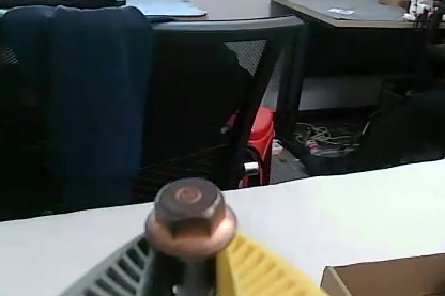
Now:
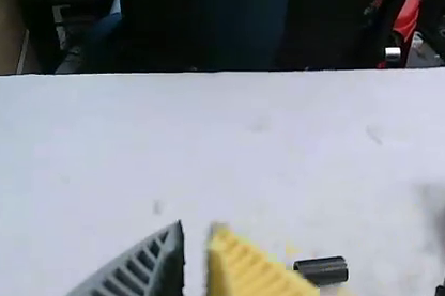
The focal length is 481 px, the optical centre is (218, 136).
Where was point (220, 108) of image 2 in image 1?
[76, 252]
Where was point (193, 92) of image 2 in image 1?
[45, 237]
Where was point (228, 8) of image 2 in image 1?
[84, 142]
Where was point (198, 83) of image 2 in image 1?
[52, 227]
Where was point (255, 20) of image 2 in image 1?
[113, 152]
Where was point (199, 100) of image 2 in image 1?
[53, 246]
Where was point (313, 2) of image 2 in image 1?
[171, 128]
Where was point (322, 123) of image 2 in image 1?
hidden
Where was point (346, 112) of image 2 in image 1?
hidden
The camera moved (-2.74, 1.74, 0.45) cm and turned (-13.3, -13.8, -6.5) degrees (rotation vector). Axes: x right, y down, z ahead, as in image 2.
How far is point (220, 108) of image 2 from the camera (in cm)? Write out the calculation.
Match in image 1: (76, 252)
Lens distortion: small
Without the rotation = (76, 252) rotated by (13.3, 13.8, 6.5) degrees = (193, 126)
Disparity in x = 193 - 220 = -27 px
Pixels from centre = 193 - 218 = -25 px
Depth = (focal length × move right - pixels from centre × move ahead) / disparity = (481 × (-2.74) - (-25) × 0.45) / (-27) = (-1317.94 - (-11.25)) / (-27) = -1306.69 / (-27) = 48.4 cm
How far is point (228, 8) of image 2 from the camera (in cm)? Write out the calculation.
Match in image 1: (84, 142)
Lens distortion: small
Without the rotation = (84, 142) rotated by (13.3, 13.8, 6.5) degrees = (208, 21)
Disparity in x = 208 - 228 = -20 px
Pixels from centre = 208 - 218 = -10 px
Depth = (focal length × move right - pixels from centre × move ahead) / disparity = (481 × (-2.74) - (-10) × 0.45) / (-20) = (-1317.94 - (-4.5)) / (-20) = -1313.44 / (-20) = 65.7 cm
